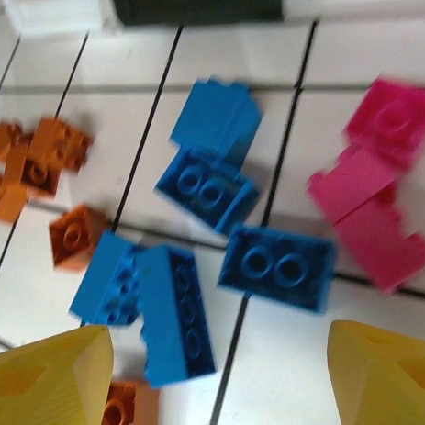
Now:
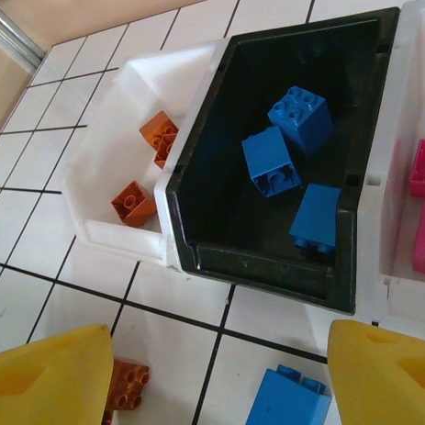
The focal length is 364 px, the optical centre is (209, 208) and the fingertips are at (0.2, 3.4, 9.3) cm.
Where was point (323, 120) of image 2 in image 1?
out of view
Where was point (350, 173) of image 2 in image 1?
out of view
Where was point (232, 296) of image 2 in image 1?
[175, 49]
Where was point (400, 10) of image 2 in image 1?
out of view
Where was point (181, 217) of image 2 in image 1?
out of view
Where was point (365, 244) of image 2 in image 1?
out of view
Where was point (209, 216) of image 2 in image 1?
out of view
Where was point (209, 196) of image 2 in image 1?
out of view
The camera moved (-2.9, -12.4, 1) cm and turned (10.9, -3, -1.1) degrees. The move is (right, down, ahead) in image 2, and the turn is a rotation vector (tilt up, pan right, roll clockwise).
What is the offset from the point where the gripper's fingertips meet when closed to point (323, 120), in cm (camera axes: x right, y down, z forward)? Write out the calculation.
Match in image 1: out of view, so can't triangulate
Depth by eye ~ 27.0 cm
Right of the camera = (x - centre x) * depth / focal length = (323 - 209) * 27.0 / 364 = 8.5 cm
Down from the camera = (y - centre y) * depth / focal length = (120 - 208) * 27.0 / 364 = -6.5 cm
From the fingertips = (right, down, depth) - fingertips = (8.5, -6.5, 27.0) - (0.2, 3.4, 9.3) = (8.3, -9.9, 17.7) cm
If I closed now, would that point be between the fingertips? no
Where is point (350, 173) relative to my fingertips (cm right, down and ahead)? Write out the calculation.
Match in image 1: out of view, so can't triangulate
Depth by eye ~ 18.3 cm
Right of the camera = (x - centre x) * depth / focal length = (350 - 209) * 18.3 / 364 = 7.1 cm
Down from the camera = (y - centre y) * depth / focal length = (173 - 208) * 18.3 / 364 = -1.8 cm
From the fingertips = (right, down, depth) - fingertips = (7.1, -1.8, 18.3) - (0.2, 3.4, 9.3) = (6.9, -5.2, 9.0) cm
If I closed now, would that point be between the fingertips? no
